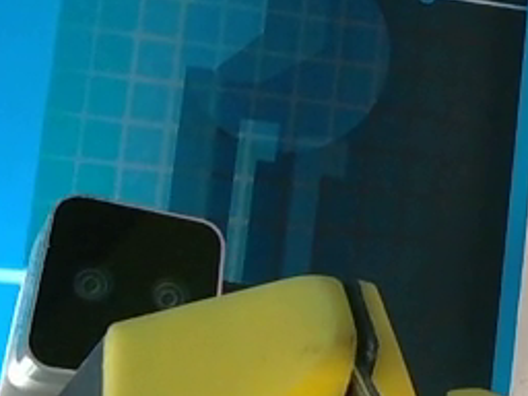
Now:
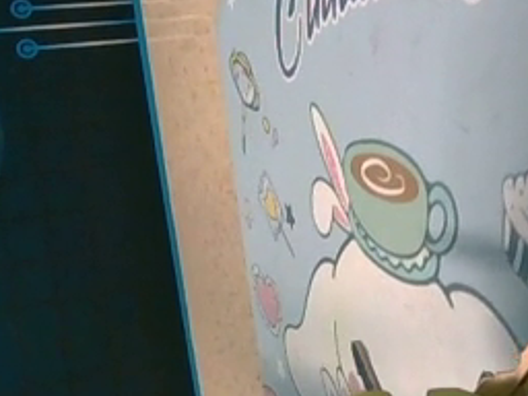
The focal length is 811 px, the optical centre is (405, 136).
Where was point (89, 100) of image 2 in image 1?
[469, 55]
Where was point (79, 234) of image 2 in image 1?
[429, 180]
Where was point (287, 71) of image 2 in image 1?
out of view
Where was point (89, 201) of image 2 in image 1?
[445, 151]
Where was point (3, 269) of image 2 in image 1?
[356, 192]
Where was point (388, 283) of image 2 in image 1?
out of view
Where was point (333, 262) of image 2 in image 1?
out of view
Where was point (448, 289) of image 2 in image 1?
out of view
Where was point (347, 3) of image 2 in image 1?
out of view
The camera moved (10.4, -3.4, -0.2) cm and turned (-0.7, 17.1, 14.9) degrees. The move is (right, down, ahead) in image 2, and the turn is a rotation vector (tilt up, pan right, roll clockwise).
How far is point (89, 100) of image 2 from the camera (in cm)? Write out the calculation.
In image 1: (469, 55)
Lens distortion: small
With the camera's turn undone = (469, 55) rotated by (0.7, -17.1, -14.9) degrees = (201, 61)
Parallax in x = 201 - 89 = 112 px
Pixels from centre = 201 - 405 = -204 px
Depth = (focal length · move right - pixels from centre · move ahead) / parallax = (811 · 10.4 - (-204) · (-0.2)) / 112 = (8434.4 - 40.8) / 112 = 8393.6 / 112 = 74.9 cm
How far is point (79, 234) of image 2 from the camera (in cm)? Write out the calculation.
In image 1: (429, 180)
Lens distortion: small
With the camera's turn undone = (429, 180) rotated by (0.7, -17.1, -14.9) degrees = (194, 196)
Parallax in x = 194 - 79 = 115 px
Pixels from centre = 194 - 405 = -211 px
Depth = (focal length · move right - pixels from centre · move ahead) / parallax = (811 · 10.4 - (-211) · (-0.2)) / 115 = (8434.4 - 42.2) / 115 = 8392.2 / 115 = 73.0 cm
